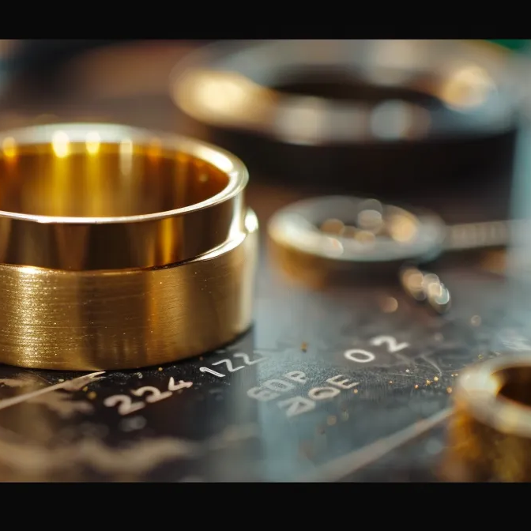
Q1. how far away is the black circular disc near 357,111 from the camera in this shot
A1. Its depth is about 0.176 metres.

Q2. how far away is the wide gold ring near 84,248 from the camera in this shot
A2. Its depth is about 0.125 metres.

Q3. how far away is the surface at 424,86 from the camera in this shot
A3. Its depth is about 0.184 metres.

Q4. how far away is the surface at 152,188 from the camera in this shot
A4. Its depth is about 0.144 metres.

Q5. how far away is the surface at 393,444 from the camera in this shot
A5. Its depth is about 0.122 metres.

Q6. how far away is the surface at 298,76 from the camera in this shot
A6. Its depth is about 0.190 metres.

